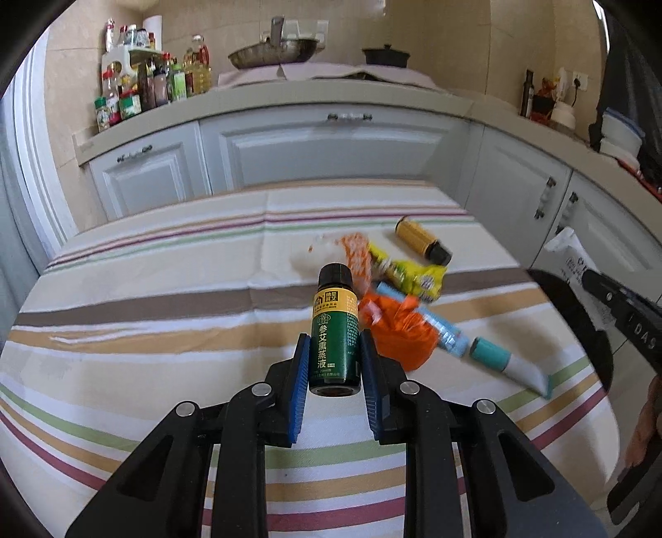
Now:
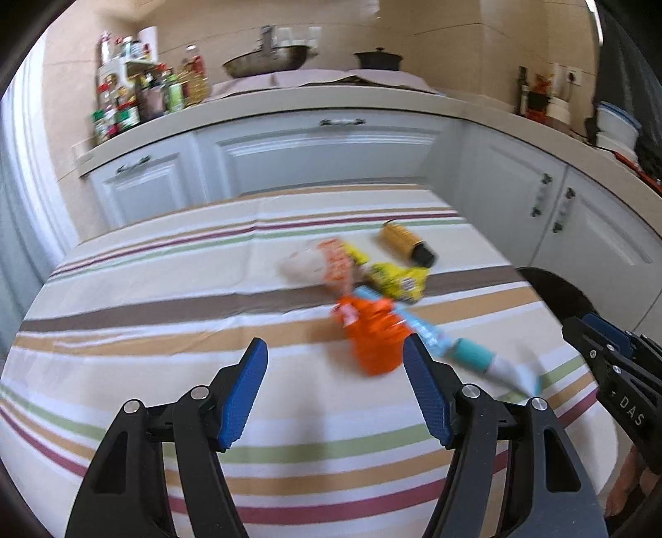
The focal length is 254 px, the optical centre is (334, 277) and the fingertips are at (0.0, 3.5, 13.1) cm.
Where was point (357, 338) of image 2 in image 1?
[382, 337]
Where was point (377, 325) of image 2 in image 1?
[401, 323]
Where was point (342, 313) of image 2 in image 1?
[368, 310]
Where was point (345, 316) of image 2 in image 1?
[372, 314]
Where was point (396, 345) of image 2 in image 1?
[421, 344]
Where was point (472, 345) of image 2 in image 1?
[489, 344]
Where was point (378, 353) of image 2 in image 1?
[404, 352]
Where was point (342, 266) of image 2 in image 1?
[364, 262]
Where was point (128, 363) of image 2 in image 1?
[133, 362]
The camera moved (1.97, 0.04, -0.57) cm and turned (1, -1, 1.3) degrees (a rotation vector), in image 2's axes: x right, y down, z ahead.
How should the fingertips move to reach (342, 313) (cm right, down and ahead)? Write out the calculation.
In image 1: (368, 310)
Lens distortion: small
Corrected for the turn = (368, 310) rotated by (-1, 1, -1.3) degrees = (373, 314)
Parallax in x = 373 − 342 = 31 px
Pixels from centre = 373 − 334 = 39 px
Depth = (focal length × move right − pixels from centre × move ahead) / parallax = (254 × 1.97 − 39 × (-0.57)) / 31 = (500.38 − (-22.23)) / 31 = 522.61 / 31 = 16.9 cm
Right of the camera = (x − centre x) × depth / focal length = (342 − 334) × 16.9 / 254 = 0.5 cm
Down from the camera = (y − centre y) × depth / focal length = (313 − 277) × 16.9 / 254 = 2.4 cm
Offset = (right, down, depth) − fingertips = (0.5, 2.4, 16.9) − (0.0, 3.5, 13.1) = (0.5, -1.1, 3.8) cm
If I closed now, would that point be between the fingertips? no
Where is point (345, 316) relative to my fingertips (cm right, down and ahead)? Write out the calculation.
In image 1: (372, 314)
Lens distortion: small
Corrected for the turn = (372, 314) rotated by (-1, 1, -1.3) degrees = (378, 318)
Parallax in x = 378 − 345 = 33 px
Pixels from centre = 378 − 334 = 44 px
Depth = (focal length × move right − pixels from centre × move ahead) / parallax = (254 × 1.97 − 44 × (-0.57)) / 33 = (500.38 − (-25.08)) / 33 = 525.46 / 33 = 15.9 cm
Right of the camera = (x − centre x) × depth / focal length = (345 − 334) × 15.9 / 254 = 0.7 cm
Down from the camera = (y − centre y) × depth / focal length = (316 − 277) × 15.9 / 254 = 2.4 cm
Offset = (right, down, depth) − fingertips = (0.7, 2.4, 15.9) − (0.0, 3.5, 13.1) = (0.7, -1.1, 2.8) cm
If I closed now, would that point be between the fingertips? no
